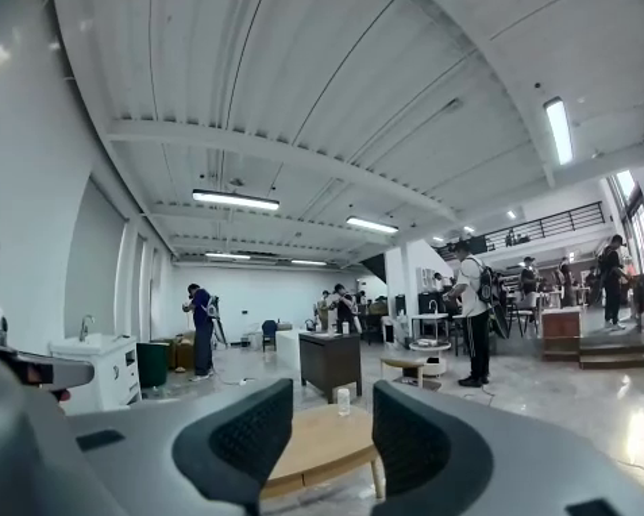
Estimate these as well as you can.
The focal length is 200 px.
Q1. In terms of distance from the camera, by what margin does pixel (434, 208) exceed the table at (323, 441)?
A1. 2.58 metres

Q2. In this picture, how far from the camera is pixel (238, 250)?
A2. 5.16 metres

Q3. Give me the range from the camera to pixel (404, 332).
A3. 4.42 metres

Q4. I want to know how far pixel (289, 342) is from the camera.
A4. 3.66 metres

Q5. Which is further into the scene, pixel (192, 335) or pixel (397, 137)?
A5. pixel (192, 335)

